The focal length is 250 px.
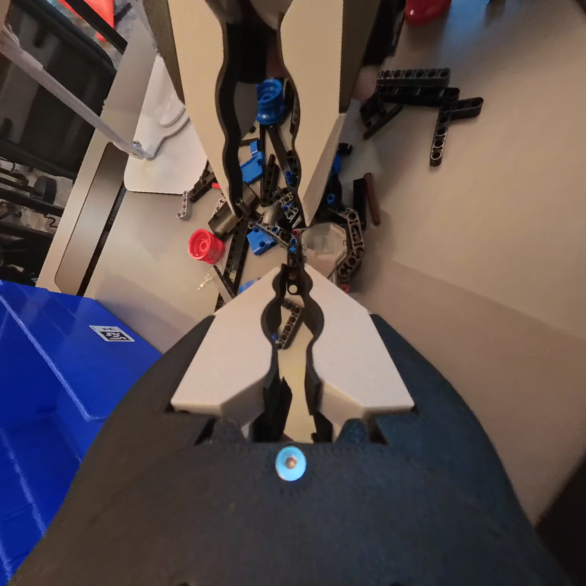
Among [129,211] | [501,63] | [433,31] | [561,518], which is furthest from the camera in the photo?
[129,211]

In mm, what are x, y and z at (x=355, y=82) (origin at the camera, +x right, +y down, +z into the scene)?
(26, -88, 102)

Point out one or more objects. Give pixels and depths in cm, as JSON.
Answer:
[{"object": "brown axle", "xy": [372, 198], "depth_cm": 17.8}, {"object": "beige table", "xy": [460, 285], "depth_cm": 15.1}, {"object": "red wheel", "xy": [206, 245], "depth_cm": 24.3}]

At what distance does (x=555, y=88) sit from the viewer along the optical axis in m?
0.14

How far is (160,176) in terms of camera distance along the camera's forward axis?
310 millimetres

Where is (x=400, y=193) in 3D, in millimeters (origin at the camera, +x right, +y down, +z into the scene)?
(76, -70, 175)

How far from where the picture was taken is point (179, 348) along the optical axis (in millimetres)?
81

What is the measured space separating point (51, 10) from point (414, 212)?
1.42m

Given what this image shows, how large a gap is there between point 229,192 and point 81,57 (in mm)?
1333

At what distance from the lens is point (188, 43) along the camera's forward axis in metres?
0.11

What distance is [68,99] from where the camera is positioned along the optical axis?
224 mm

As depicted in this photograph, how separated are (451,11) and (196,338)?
0.28 m

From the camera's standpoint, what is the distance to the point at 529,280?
0.447 feet

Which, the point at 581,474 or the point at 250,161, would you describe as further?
the point at 250,161

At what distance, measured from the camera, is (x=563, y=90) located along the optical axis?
140 millimetres

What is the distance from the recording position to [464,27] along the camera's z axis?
0.17m

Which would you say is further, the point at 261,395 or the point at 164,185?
the point at 164,185

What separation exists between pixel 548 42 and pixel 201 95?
20.5 cm
